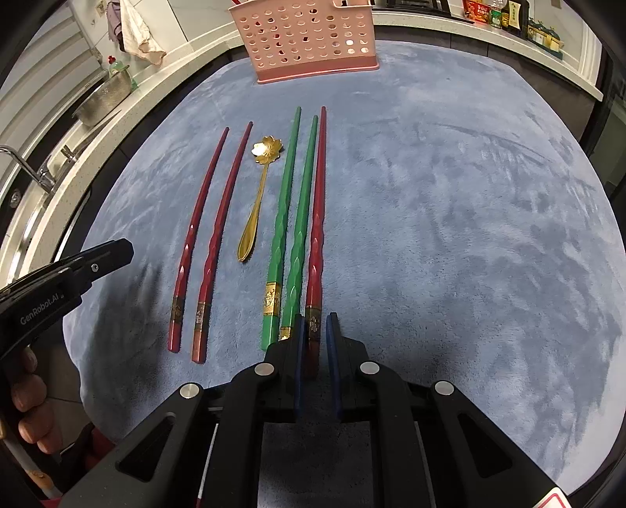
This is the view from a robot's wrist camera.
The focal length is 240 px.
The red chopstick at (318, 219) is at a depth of 15.8 cm.
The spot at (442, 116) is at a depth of 18.4 cm.
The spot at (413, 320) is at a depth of 11.9 cm.
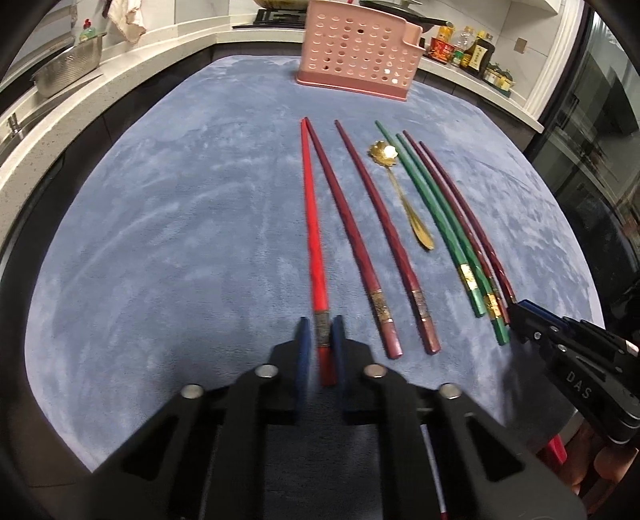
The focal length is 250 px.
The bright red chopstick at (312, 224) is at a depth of 16.0 cm.
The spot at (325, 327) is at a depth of 12.7 cm.
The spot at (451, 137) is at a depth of 28.8 cm.
